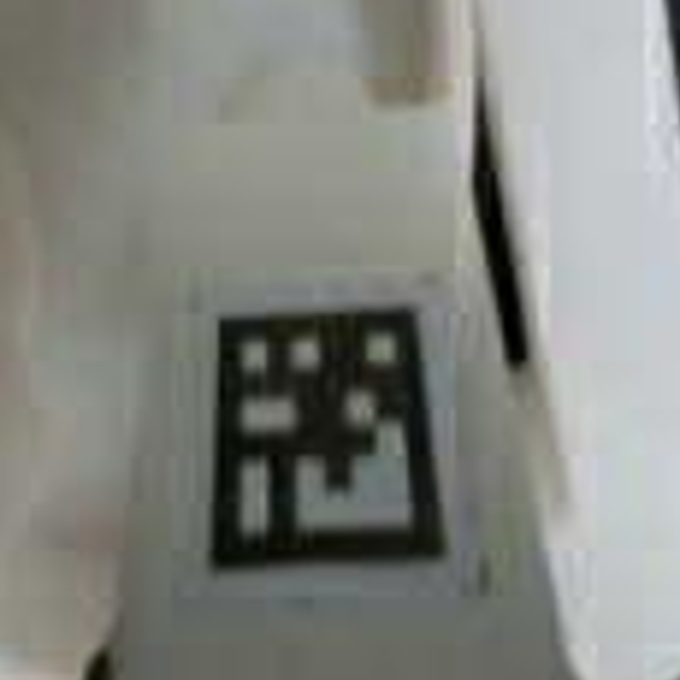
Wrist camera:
<question>What's the distance to pixel (2, 671) from the camera position?</question>
<answer>Roughly 13.1 centimeters.</answer>
<question>Pixel (20, 68) to pixel (73, 79), how far?</question>
<answer>Roughly 0.8 centimeters.</answer>
<question>Who's closer to the camera, pixel (14, 393) or pixel (79, 363)?</question>
<answer>Pixel (14, 393).</answer>
<question>How far back from the lens is pixel (73, 79)?</question>
<answer>Roughly 13.6 centimeters.</answer>
<question>Can you estimate how far pixel (14, 393) is from pixel (2, 671)?</question>
<answer>Roughly 2.5 centimeters.</answer>
